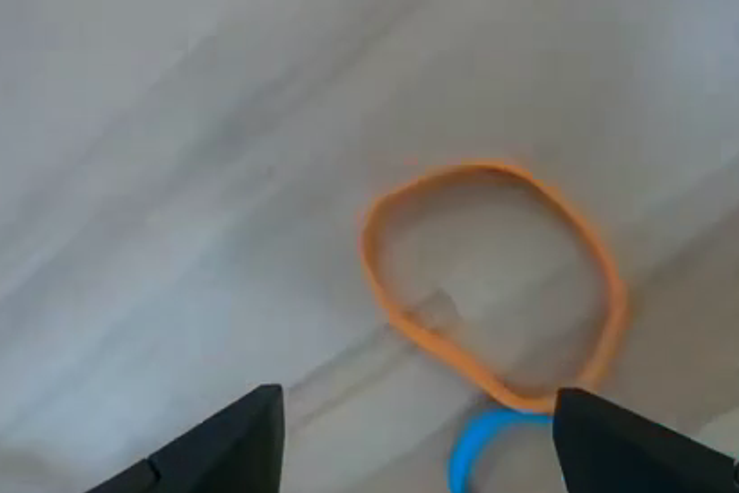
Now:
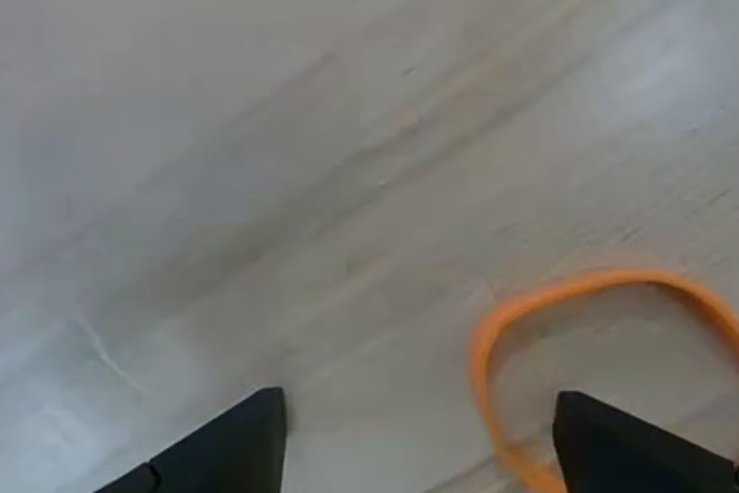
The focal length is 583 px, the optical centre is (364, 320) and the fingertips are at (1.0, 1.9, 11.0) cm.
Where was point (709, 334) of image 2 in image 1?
[543, 212]
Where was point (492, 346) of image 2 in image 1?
[373, 233]
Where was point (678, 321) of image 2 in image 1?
[516, 202]
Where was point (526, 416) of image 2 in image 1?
[413, 286]
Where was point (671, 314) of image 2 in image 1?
[509, 197]
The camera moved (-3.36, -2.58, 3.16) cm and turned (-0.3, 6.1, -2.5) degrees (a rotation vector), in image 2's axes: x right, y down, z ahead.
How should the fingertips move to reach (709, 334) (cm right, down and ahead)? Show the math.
In image 1: (543, 212)
Lens distortion: small
Corrected for the turn = (543, 212) rotated by (0.3, -6.1, 2.5) degrees = (482, 218)
Disparity in x = 482 - 709 = -227 px
Pixels from centre = 482 - 364 = 118 px
Depth = (focal length × move right - pixels from centre × move ahead) / disparity = (583 × (-3.36) - 118 × 3.16) / (-227) = (-1958.88 - 372.88) / (-227) = -2331.76 / (-227) = 10.3 cm
Right of the camera = (x - centre x) × depth / focal length = (709 - 364) × 10.3 / 583 = 6.1 cm
Down from the camera = (y - centre y) × depth / focal length = (334 - 320) × 10.3 / 583 = 0.2 cm
Offset = (right, down, depth) - fingertips = (6.1, 0.2, 10.3) - (1.0, 1.9, 11.0) = (5.1, -1.7, -0.7) cm
Would closing now pinch that exact spot? no
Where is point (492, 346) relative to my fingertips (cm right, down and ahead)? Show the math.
In image 1: (373, 233)
Lens distortion: small
Corrected for the turn = (373, 233) rotated by (0.3, -6.1, 2.5) degrees = (315, 229)
Disparity in x = 315 - 492 = -177 px
Pixels from centre = 315 - 364 = -49 px
Depth = (focal length × move right - pixels from centre × move ahead) / disparity = (583 × (-3.36) - (-49) × 3.16) / (-177) = (-1958.88 - (-154.84)) / (-177) = -1804.04 / (-177) = 10.2 cm
Right of the camera = (x - centre x) × depth / focal length = (492 - 364) × 10.2 / 583 = 2.2 cm
Down from the camera = (y - centre y) × depth / focal length = (346 - 320) × 10.2 / 583 = 0.5 cm
Offset = (right, down, depth) - fingertips = (2.2, 0.5, 10.2) - (1.0, 1.9, 11.0) = (1.2, -1.4, -0.8) cm
Would closing now pinch that exact spot? maybe
